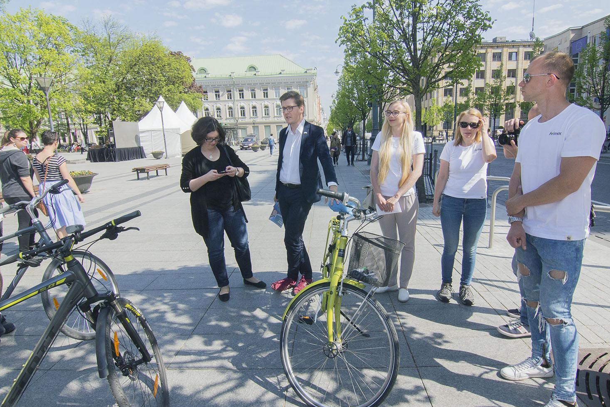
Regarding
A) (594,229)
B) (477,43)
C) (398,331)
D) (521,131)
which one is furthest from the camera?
(477,43)

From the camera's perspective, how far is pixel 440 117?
6851 centimetres

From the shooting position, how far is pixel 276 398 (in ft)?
8.40

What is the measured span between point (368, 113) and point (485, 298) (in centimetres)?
2733

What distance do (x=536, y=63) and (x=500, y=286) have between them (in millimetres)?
2733

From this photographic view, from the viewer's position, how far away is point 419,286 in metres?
4.29

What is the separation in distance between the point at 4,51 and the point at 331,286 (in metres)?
33.6

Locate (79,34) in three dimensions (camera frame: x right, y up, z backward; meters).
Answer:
(-20.66, 15.51, -35.29)

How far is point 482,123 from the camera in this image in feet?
12.2

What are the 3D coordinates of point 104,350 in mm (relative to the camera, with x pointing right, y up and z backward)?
(-1086, -795, -2081)

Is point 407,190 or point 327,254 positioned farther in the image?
point 407,190

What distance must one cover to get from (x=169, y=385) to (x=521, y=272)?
2.55 meters

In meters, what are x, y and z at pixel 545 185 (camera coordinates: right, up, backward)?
(1.37, 0.11, -2.18)

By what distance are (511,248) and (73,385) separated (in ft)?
17.8

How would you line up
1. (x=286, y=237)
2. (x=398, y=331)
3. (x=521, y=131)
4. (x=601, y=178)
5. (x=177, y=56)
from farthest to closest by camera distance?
(x=177, y=56) → (x=601, y=178) → (x=286, y=237) → (x=398, y=331) → (x=521, y=131)

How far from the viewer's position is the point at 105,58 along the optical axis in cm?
3960

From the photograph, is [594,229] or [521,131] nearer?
[521,131]

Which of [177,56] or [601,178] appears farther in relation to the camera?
[177,56]

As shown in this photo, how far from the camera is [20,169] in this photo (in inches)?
208

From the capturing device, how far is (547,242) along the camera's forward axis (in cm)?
224

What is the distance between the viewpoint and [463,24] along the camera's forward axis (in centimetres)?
989

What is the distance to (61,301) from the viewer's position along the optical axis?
2.30 m

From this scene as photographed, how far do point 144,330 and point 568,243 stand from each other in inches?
102
